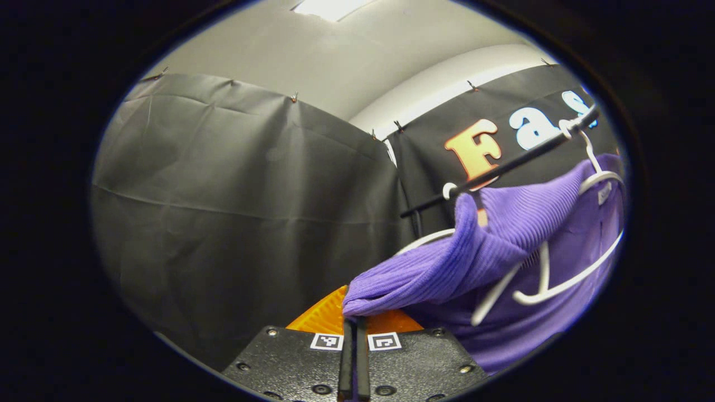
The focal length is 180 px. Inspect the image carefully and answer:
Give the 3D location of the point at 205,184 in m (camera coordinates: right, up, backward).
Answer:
(-0.368, 0.052, -0.319)

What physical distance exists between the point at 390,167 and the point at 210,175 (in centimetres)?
84.4

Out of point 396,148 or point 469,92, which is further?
point 396,148

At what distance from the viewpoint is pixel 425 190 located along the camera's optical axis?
0.80 meters

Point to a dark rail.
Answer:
(519, 159)

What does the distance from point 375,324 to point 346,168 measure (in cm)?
67.5

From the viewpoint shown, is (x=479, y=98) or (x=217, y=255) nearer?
(x=217, y=255)

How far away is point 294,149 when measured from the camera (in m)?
0.56

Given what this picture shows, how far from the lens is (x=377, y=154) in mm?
940

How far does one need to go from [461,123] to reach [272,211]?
888 millimetres

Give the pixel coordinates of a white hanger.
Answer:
(544, 271)

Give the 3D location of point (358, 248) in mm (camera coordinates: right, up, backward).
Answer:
(8, -171, -581)

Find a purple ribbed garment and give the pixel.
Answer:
[503, 240]

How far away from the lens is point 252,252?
14.20 inches

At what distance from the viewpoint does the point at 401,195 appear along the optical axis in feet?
2.92

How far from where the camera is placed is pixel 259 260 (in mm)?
366

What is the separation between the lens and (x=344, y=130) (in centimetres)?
81.2

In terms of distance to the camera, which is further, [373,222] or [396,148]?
[396,148]

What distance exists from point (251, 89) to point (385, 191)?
799mm

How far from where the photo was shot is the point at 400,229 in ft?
2.50
